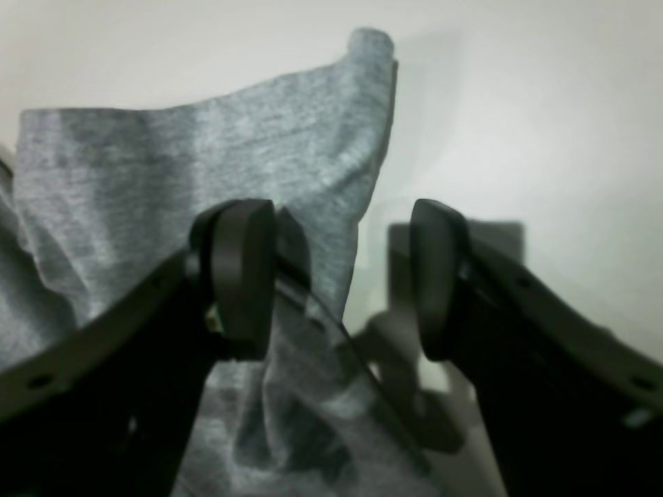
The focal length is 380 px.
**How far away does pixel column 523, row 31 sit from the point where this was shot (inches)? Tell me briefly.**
The distance from the camera to pixel column 523, row 31 is 4.0in.

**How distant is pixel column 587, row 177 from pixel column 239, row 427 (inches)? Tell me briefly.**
The distance from pixel column 239, row 427 to pixel column 587, row 177 is 5.3in.

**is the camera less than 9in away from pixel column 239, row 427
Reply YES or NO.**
YES

